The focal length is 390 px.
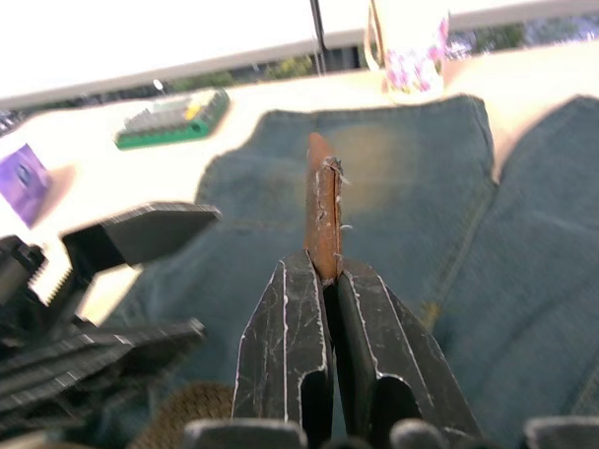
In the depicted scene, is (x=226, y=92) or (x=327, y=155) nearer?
(x=327, y=155)

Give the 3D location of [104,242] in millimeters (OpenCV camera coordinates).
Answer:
(-83, 8, 162)

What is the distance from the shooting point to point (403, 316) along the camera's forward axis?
72 millimetres

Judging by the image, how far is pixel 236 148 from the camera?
442 millimetres

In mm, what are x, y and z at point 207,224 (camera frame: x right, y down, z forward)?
(-39, 0, 162)

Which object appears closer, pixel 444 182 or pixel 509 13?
pixel 444 182

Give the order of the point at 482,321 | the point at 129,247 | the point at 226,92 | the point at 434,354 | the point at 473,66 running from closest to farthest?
the point at 434,354
the point at 129,247
the point at 482,321
the point at 473,66
the point at 226,92

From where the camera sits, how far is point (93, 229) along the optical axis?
0.523 feet

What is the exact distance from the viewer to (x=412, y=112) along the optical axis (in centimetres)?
40.9

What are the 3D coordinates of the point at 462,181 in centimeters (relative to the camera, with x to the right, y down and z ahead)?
(12.9, -3.3, 30.2)

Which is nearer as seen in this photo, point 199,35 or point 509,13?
point 509,13

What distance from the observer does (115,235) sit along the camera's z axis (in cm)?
15.9

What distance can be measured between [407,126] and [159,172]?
0.953 feet

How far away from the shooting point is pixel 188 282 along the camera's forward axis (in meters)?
0.29

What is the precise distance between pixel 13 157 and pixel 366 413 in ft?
1.69

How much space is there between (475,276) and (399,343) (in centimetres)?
19.5

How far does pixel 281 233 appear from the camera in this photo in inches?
12.34

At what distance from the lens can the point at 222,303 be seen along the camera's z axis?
27.1 cm

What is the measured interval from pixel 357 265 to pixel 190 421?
0.458 feet

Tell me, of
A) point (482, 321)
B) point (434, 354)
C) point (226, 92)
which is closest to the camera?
point (434, 354)

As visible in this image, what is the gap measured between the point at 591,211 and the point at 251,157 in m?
0.30

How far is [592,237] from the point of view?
0.798 ft

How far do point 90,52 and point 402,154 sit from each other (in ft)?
2.35
